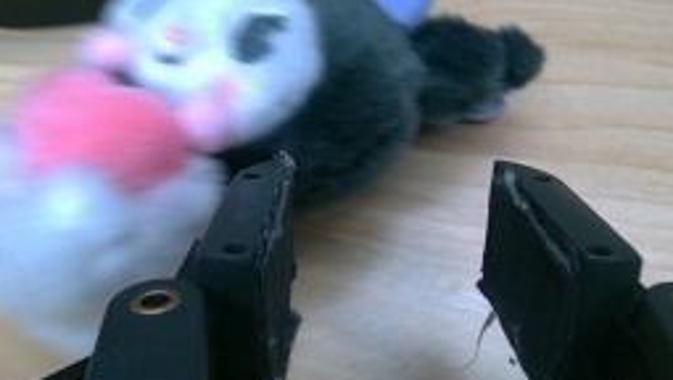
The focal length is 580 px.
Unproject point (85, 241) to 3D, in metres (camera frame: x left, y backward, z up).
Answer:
(0.042, -0.097, -0.009)

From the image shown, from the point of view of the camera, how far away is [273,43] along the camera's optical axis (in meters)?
0.107

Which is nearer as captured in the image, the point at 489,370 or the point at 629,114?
the point at 489,370

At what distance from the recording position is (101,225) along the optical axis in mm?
97

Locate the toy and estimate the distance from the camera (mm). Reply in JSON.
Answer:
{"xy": [223, 69], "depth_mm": 107}

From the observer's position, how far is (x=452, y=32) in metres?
0.136

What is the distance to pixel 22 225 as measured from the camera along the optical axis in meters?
0.096

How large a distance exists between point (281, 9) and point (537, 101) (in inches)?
3.51

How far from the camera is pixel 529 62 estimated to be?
0.470ft

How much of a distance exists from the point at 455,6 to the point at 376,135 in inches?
3.42

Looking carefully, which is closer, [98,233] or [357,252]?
[98,233]

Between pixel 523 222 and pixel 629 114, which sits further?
pixel 629 114

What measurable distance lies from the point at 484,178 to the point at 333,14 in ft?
0.206

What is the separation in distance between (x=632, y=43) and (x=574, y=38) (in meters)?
0.018

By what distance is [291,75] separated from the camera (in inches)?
4.23

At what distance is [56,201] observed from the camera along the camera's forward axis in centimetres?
9.6

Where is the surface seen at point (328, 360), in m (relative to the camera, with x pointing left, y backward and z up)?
(0.002, -0.124, -0.037)

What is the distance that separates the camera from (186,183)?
94 mm
